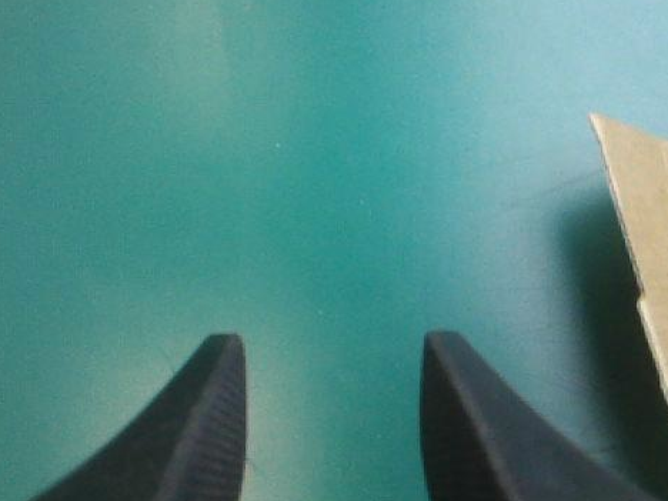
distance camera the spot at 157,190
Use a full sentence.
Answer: Seen from the camera, the spot at 157,190 lies at a depth of 13.7 inches.
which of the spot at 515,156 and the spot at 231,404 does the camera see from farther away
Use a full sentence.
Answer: Comparing the spot at 231,404 and the spot at 515,156, the more distant object is the spot at 515,156.
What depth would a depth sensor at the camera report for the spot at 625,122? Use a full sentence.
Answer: The spot at 625,122 appears at a camera distance of 11.9 inches.
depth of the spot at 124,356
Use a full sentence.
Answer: The spot at 124,356 is at a depth of 13.3 inches.
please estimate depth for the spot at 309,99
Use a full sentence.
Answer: Measured from the camera, the spot at 309,99 is 13.3 inches away.
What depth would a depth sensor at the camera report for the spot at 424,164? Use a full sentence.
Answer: From where the picture was taken, the spot at 424,164 is about 12.6 inches away.
